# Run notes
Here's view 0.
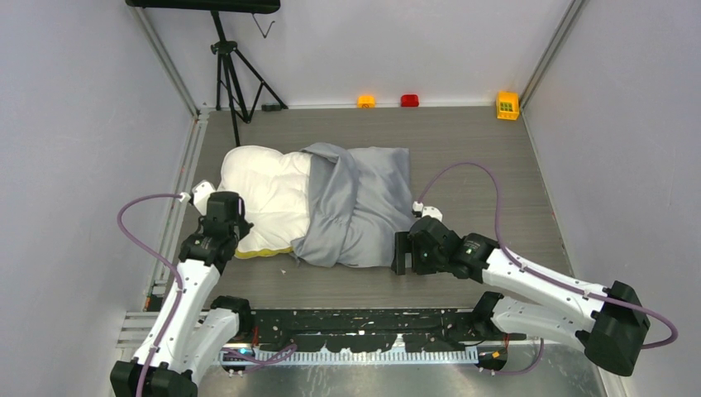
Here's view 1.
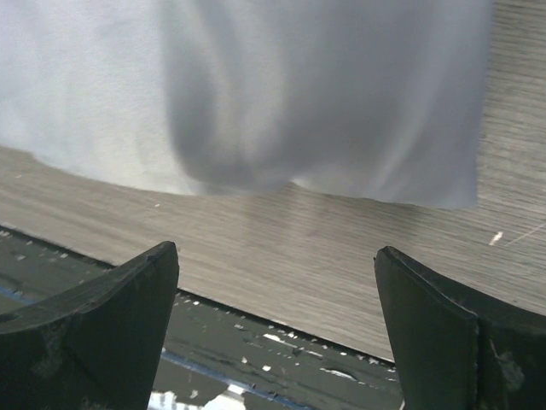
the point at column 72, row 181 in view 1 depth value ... 25.4 centimeters
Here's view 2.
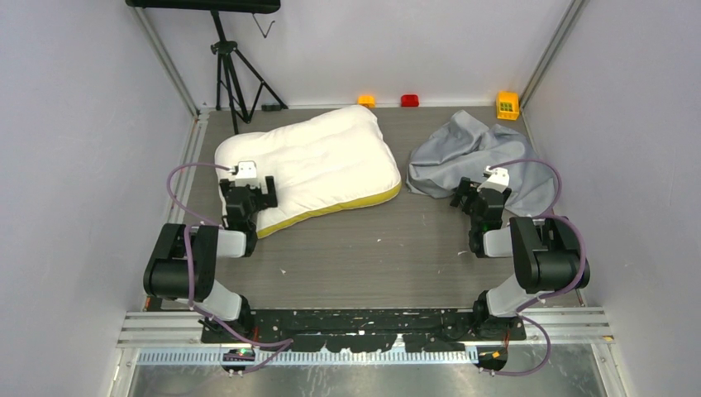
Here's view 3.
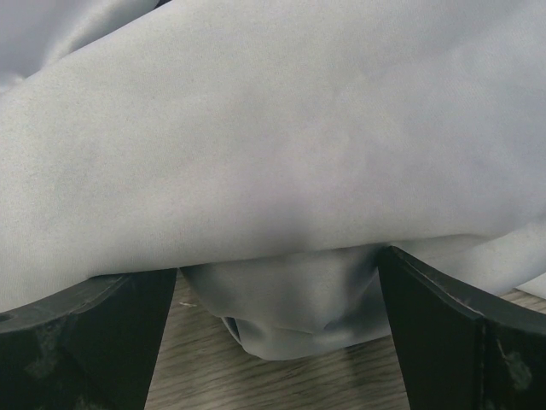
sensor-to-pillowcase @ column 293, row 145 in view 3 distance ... 10.9 centimeters
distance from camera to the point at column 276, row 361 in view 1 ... 25.1 centimeters
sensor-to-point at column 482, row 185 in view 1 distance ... 17.1 centimeters
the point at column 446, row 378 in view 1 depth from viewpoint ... 8.5 centimeters
